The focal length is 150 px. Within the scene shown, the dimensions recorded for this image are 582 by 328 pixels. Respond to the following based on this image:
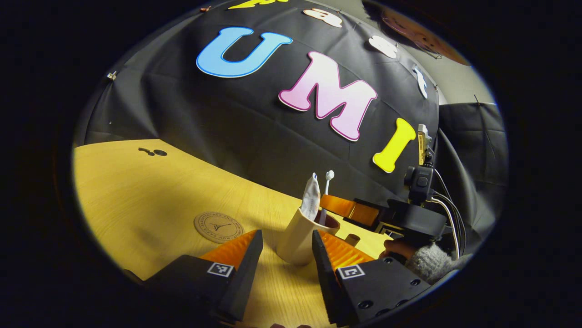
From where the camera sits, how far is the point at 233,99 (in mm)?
417

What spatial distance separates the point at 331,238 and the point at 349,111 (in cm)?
53.0

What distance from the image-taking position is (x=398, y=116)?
540 millimetres

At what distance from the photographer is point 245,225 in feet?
0.83

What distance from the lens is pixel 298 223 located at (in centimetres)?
19.6

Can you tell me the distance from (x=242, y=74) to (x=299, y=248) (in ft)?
1.81

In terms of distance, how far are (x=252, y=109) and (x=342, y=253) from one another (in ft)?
1.60

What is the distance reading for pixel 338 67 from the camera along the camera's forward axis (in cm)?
42.6

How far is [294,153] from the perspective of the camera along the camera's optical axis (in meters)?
0.53

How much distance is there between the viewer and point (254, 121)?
46.2 centimetres

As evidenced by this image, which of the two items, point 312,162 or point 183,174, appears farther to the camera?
point 312,162

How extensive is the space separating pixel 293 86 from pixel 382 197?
765 mm

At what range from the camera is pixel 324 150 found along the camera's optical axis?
1.765 ft

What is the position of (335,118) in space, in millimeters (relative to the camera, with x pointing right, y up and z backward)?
(166, 200, -494)

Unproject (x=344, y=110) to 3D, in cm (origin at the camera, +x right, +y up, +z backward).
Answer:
(20.7, 24.1, -49.0)

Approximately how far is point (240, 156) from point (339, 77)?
51.7cm

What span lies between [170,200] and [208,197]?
0.319 ft

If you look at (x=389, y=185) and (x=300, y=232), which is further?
(x=389, y=185)

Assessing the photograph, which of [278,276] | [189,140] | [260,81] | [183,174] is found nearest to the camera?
[278,276]

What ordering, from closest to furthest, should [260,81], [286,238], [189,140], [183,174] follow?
[286,238], [183,174], [260,81], [189,140]

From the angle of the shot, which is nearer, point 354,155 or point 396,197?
point 354,155

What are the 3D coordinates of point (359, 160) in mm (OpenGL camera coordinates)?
(298, 29, -579)

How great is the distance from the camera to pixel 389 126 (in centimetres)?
54.9
